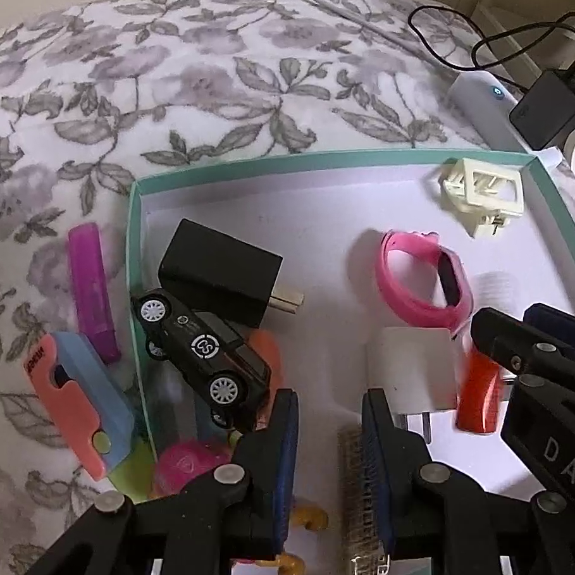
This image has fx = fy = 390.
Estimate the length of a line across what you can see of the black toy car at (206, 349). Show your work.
Physical span ≈ 2.7 cm
Opposite edges: (182, 374), (231, 326)
Apparent span = √((231 − 182)² + (374 − 326)²) = 69 px
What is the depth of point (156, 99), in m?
0.238
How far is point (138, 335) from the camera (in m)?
0.159
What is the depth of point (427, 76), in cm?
31.5
